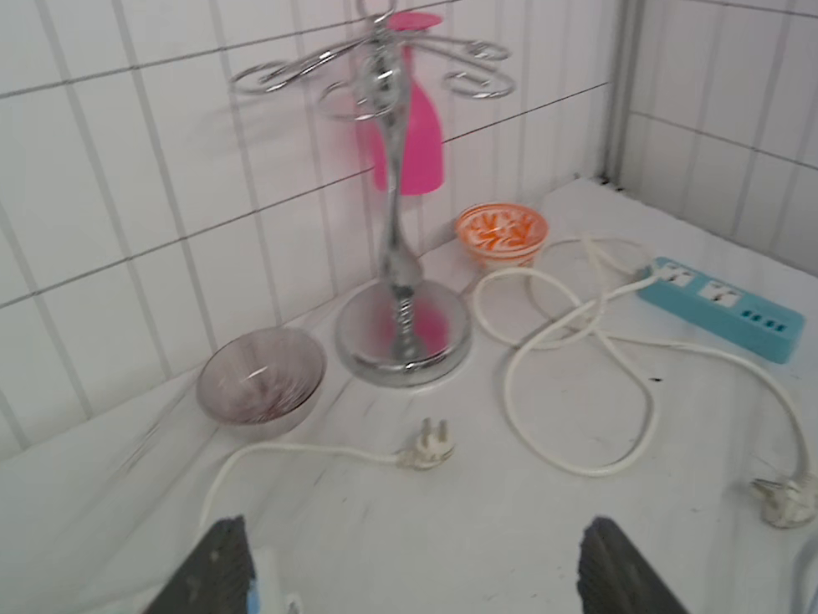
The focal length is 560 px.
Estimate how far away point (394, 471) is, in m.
0.473
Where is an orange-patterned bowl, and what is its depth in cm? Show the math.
Position in the image: (499, 231)
Opposite edges: (460, 241), (548, 229)
Apparent size = sqrt((548 - 460)**2 + (241 - 229)**2) = 89 px
Actual size ~ 10.7 cm
Depth = focal length * actual size / apparent size = 560 * 10.7 / 89 = 67.3 cm
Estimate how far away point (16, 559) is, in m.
0.423
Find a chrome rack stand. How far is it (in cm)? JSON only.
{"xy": [404, 335], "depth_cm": 57.2}
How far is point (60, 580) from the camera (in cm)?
41.0
